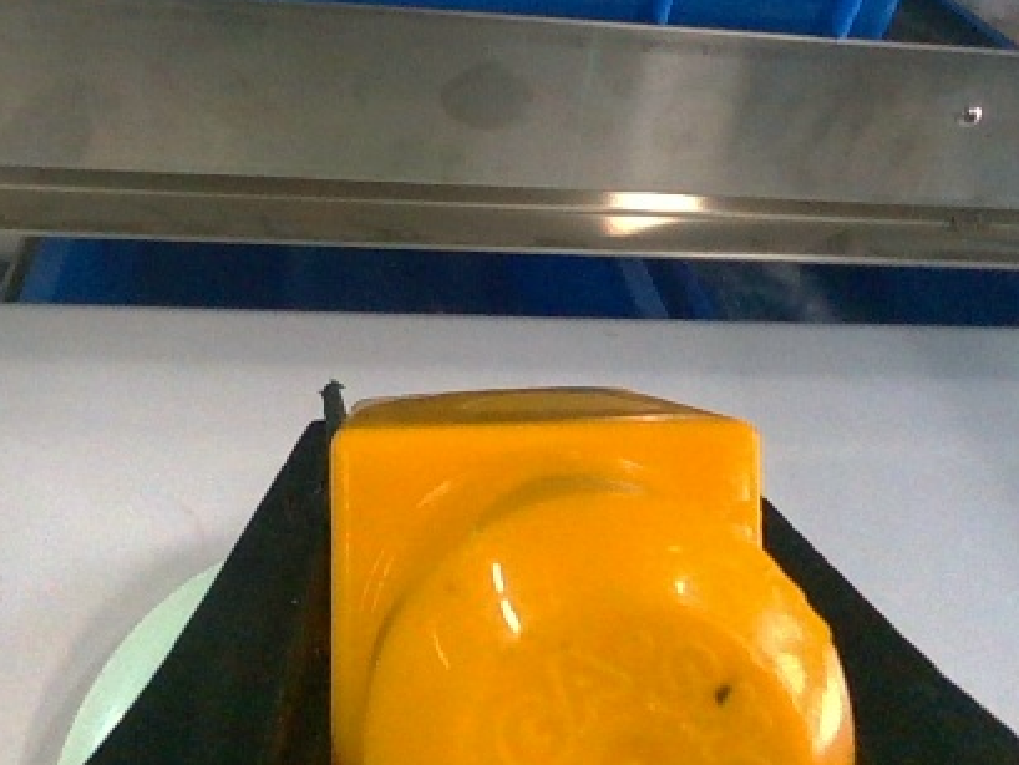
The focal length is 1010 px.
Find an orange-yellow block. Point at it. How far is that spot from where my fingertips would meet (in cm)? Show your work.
Where the fingertips would meet: pixel (492, 466), depth ≈ 10.0 cm
Orange-yellow block: pixel (569, 626), depth ≈ 6.0 cm
Ahead = object depth - fingertip depth = 6.0 - 10.0 = -4.0 cm
Right of the fingertips ≈ 0.1 cm
Down from the fingertips ≈ 0.1 cm
Distance = √(ahead² + right² + down²) = √((-4.0)² + 0.1² + 0.1²) = 4.0 cm
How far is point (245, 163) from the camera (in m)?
0.354
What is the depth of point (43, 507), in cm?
37.9
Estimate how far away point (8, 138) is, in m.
0.344
